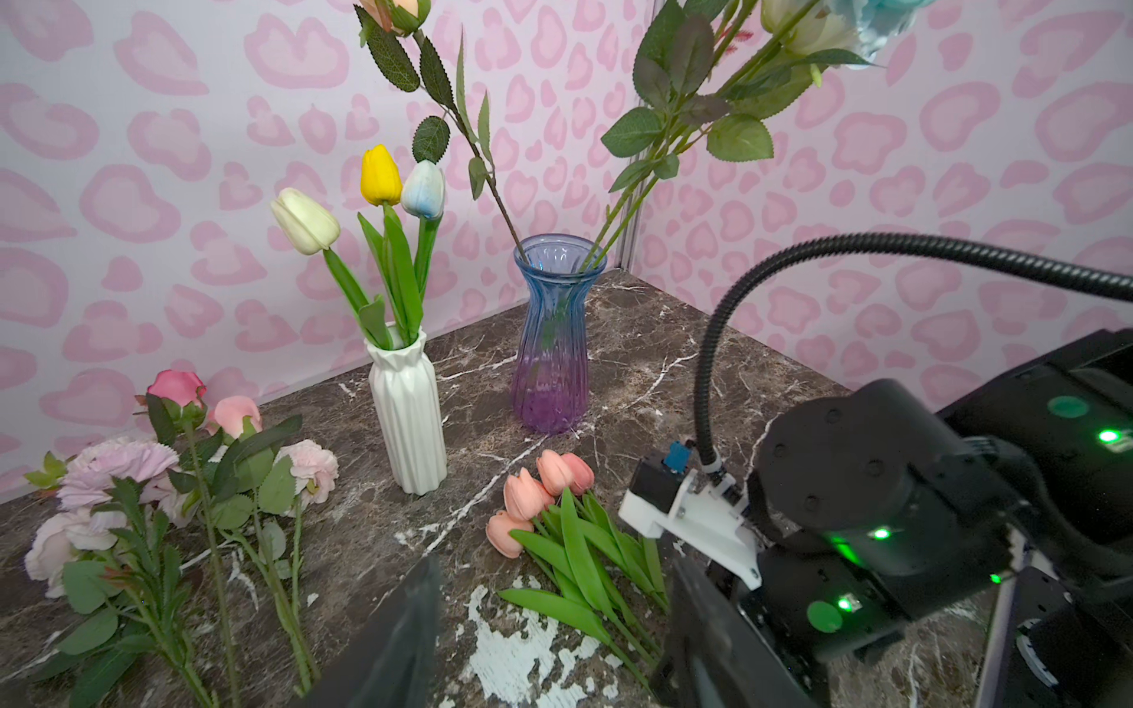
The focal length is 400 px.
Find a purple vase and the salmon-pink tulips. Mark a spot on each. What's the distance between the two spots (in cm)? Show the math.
Purple vase: at (553, 343), depth: about 45.8 cm
Salmon-pink tulips: at (520, 497), depth: about 40.0 cm
Gap in the image plane: about 15.0 cm
Depth gap = 45.8 - 40.0 = 5.8 cm
Distance = sqrt(gap in the image plane^2 + depth gap^2) = sqrt(15.0^2 + 5.8^2) = 16.1 cm
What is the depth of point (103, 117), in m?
0.372
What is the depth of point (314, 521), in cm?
41.6
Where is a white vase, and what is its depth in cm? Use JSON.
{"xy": [408, 423], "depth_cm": 38.3}
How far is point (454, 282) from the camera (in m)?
0.706
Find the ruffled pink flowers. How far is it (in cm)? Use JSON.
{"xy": [116, 467], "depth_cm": 32.7}
